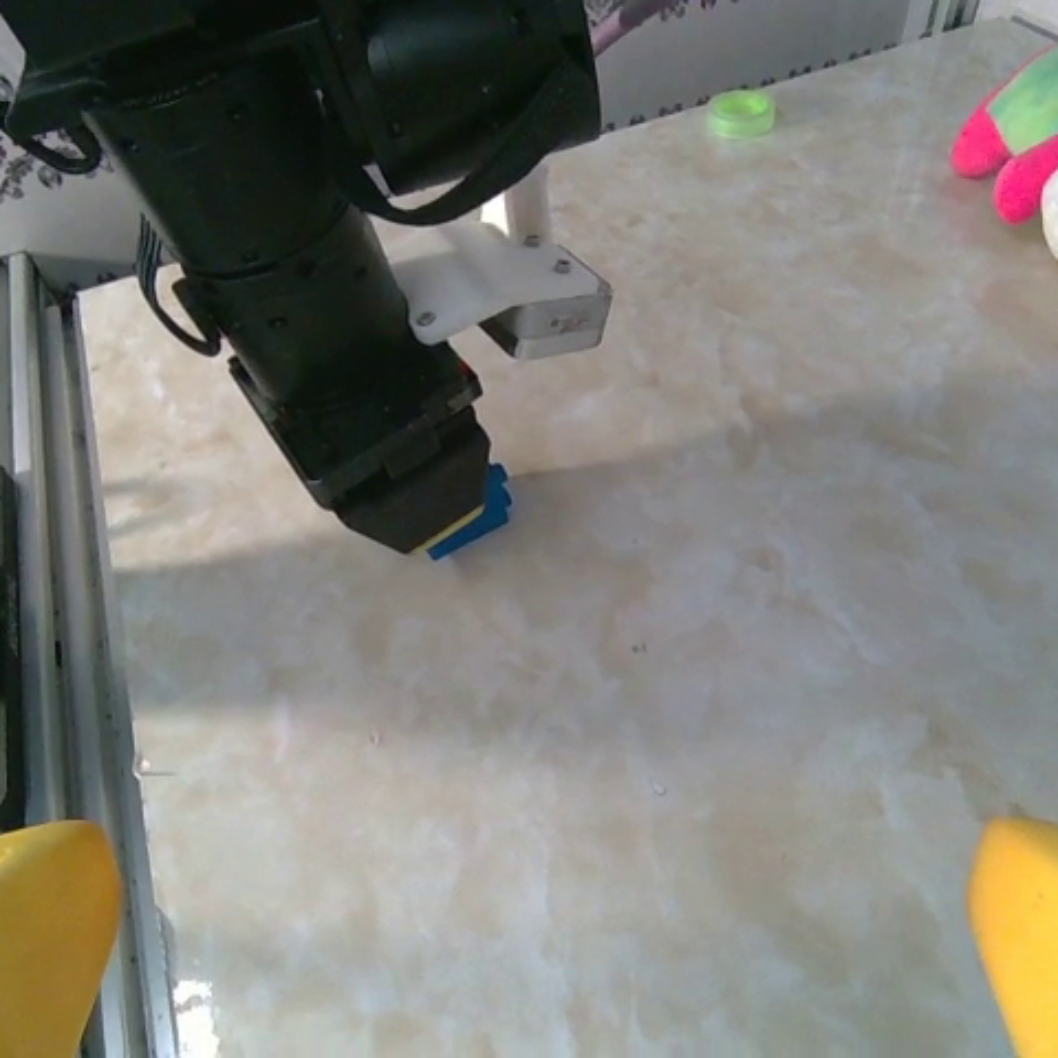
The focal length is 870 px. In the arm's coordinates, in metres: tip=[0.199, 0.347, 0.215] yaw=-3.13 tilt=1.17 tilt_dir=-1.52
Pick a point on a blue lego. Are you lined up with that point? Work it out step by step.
Blue lego: pixel (492, 516)
Going straight down, the gripper lands: below the picture
Error right in the picture ≈ -0.037 m
Error up in the picture ≈ 0.216 m
Picture right, in the arm's axes = (cos(yaw), sin(yaw)) = (cos(-3.13), sin(-3.13)) = (-1.000, -0.012)
Picture up, in the arm's axes = (-sin(yaw), cos(yaw)) = (0.012, -1.000)
Move = error right × picture right + error up × picture up = -0.037 × (-1.000, -0.012) + 0.216 × (0.012, -1.000) = (0.040, -0.216) m
Goal = tip + move = (0.199, 0.347) + (0.040, -0.216) = (0.239, 0.131) m
Distance to move = √(0.040² + (-0.216)²) = 0.220 m
Lined up (within 0.02 m)? 0.220 ≥ 0.02, so no
